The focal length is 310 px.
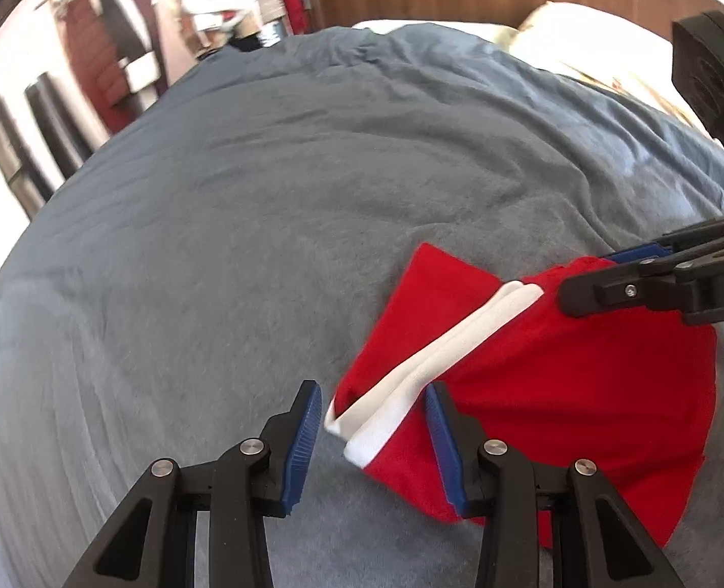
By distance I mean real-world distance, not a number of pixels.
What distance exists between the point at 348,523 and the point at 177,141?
60.1cm

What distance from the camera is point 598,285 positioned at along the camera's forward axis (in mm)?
101

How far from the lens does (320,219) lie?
0.236 meters

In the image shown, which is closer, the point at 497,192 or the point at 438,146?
the point at 497,192

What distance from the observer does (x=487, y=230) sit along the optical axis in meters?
0.207

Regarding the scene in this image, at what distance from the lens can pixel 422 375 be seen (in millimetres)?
118

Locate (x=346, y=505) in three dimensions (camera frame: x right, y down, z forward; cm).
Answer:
(-0.8, 9.8, 12.1)

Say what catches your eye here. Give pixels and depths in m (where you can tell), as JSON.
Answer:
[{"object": "grey-blue bed cover", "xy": [225, 270], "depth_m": 0.219}, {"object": "pale pillow", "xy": [580, 42]}]

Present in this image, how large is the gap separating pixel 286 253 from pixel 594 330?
19.7 centimetres

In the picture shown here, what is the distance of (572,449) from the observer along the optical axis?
10.4 cm

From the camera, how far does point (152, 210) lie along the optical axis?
0.306 metres

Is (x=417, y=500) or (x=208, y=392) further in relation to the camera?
(x=208, y=392)

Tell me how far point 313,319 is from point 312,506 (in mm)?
104

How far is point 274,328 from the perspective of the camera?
18.2 cm

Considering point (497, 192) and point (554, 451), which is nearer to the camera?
point (554, 451)

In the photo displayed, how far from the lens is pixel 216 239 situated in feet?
0.800

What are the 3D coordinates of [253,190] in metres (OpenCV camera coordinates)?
(-0.105, -0.101, 0.280)

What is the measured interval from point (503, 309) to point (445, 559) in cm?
11.8
